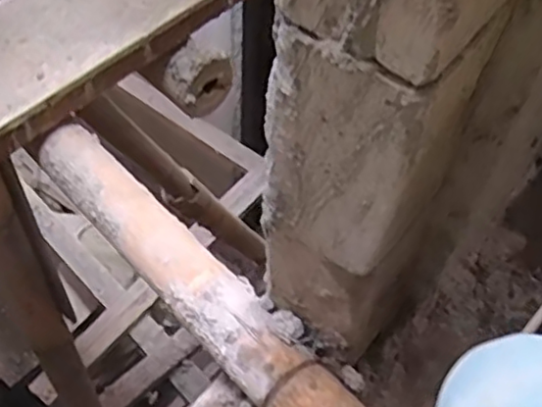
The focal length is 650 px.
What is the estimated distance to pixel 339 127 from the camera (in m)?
0.404

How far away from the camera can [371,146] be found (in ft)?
1.304

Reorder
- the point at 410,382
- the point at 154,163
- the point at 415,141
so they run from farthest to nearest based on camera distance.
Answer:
the point at 154,163, the point at 410,382, the point at 415,141

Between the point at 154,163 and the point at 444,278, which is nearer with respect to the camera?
the point at 444,278

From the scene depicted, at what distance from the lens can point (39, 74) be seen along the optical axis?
74.8 cm

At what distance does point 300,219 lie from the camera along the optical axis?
1.654 ft

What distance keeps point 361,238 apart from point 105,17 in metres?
0.515

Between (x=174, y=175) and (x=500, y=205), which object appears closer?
(x=500, y=205)

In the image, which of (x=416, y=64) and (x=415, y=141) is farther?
(x=415, y=141)

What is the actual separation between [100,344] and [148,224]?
188.7cm

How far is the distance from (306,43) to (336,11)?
0.030m

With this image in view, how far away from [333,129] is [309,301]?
234 mm

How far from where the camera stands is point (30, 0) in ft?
2.722

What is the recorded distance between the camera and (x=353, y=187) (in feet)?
1.427

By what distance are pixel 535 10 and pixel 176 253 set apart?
0.404 m

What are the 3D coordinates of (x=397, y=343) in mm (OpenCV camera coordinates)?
(138, 153, 720)

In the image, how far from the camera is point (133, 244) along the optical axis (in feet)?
2.278

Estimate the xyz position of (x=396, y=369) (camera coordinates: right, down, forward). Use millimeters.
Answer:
(136, 180, 716)

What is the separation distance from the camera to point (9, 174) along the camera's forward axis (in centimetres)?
104.1

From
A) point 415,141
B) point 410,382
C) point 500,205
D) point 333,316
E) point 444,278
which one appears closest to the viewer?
point 415,141

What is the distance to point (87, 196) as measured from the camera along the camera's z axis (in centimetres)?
72.7

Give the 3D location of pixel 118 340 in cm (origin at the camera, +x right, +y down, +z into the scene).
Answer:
(-58.2, 52.3, 244.8)

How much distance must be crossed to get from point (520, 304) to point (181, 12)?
552 millimetres
